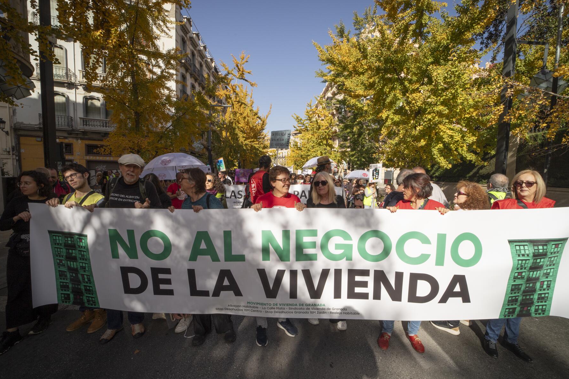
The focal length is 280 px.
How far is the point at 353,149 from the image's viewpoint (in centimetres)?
2184

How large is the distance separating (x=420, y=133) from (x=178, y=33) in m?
26.6

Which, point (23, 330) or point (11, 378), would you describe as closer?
point (11, 378)

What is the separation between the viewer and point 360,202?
1125 cm

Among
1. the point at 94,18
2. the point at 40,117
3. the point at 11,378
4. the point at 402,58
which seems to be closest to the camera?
the point at 11,378

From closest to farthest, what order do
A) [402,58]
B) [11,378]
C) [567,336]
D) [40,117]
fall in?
[11,378] → [567,336] → [402,58] → [40,117]

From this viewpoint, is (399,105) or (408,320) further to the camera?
(399,105)

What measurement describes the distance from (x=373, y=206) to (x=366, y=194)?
1.64ft

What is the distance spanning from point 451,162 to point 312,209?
14.2 meters

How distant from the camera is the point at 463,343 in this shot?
10.2 feet

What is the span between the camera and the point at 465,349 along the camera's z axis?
2989mm

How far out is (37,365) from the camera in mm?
2736

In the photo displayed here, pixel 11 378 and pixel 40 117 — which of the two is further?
pixel 40 117

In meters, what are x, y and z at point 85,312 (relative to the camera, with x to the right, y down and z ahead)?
(-2.48, 1.53, 3.53)

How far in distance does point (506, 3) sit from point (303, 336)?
9.57m

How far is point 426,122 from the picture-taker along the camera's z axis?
885 cm

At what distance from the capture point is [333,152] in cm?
2713

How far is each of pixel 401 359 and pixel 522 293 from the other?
4.56ft

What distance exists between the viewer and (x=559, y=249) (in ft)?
9.10

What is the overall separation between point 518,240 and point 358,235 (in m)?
1.54

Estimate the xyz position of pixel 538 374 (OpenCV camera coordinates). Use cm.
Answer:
(238, 174, 261)

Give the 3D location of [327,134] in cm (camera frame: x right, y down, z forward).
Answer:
(434, -555, 2828)

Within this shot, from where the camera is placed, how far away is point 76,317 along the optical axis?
3702 mm
